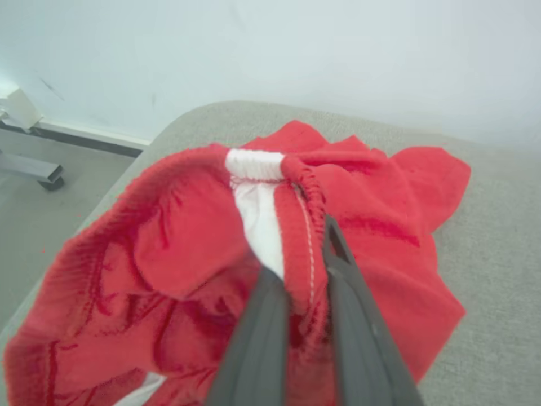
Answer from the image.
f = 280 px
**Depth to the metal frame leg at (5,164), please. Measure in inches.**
26.3

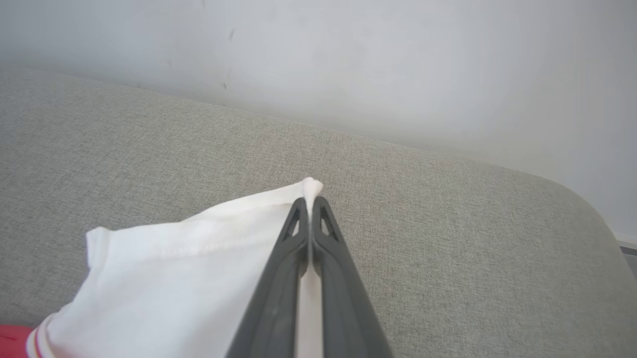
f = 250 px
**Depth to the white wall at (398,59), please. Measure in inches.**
13.0

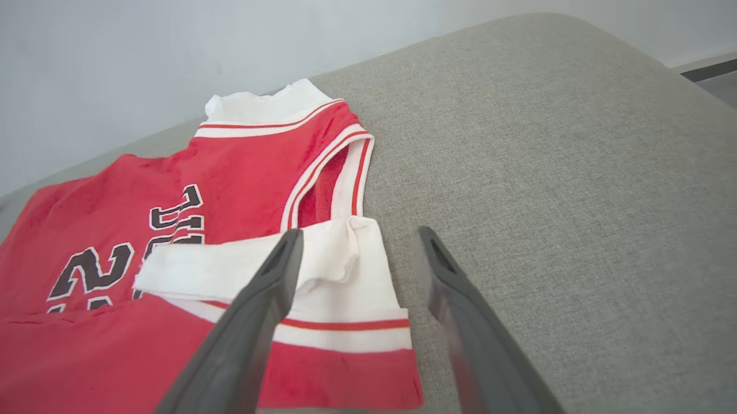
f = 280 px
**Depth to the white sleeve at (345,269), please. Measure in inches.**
6.4

